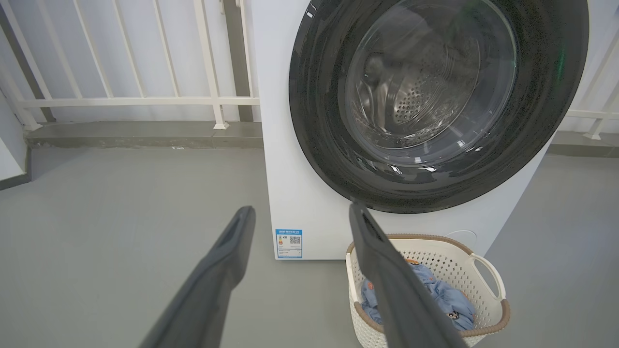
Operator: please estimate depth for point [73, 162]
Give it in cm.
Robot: around 108.0 centimetres
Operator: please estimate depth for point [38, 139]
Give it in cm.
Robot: around 115.7 centimetres
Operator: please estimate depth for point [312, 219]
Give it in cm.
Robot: around 54.2 centimetres
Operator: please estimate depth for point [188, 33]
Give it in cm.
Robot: around 106.2 centimetres
